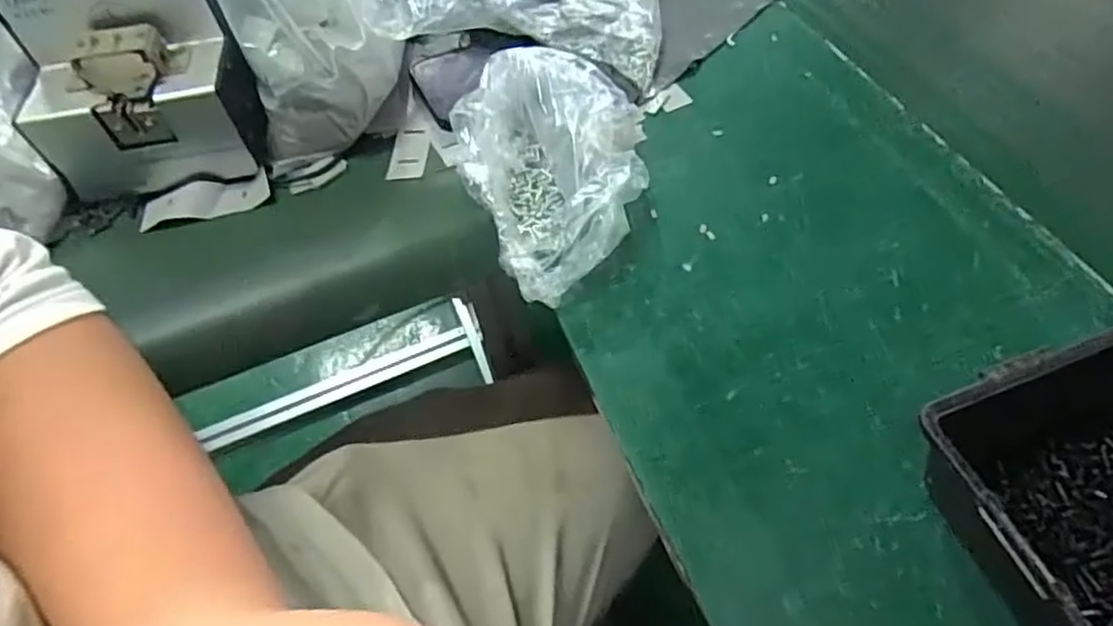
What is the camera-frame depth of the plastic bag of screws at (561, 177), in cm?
44.4
